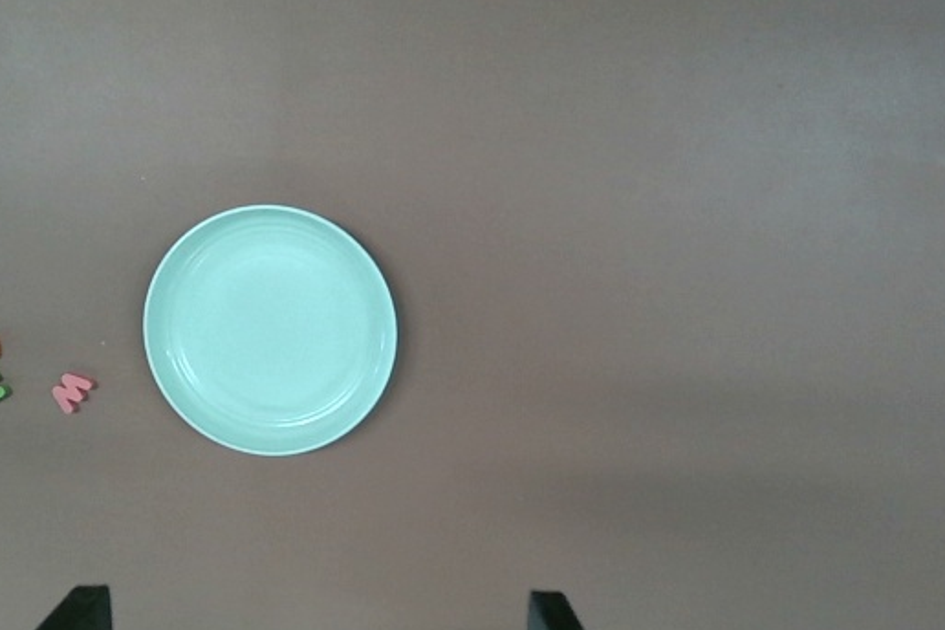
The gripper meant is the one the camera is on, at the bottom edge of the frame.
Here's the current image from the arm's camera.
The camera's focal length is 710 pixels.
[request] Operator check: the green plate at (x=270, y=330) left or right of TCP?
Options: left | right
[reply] left
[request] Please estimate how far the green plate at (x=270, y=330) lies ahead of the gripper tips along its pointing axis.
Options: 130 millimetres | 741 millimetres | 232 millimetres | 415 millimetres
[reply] 415 millimetres
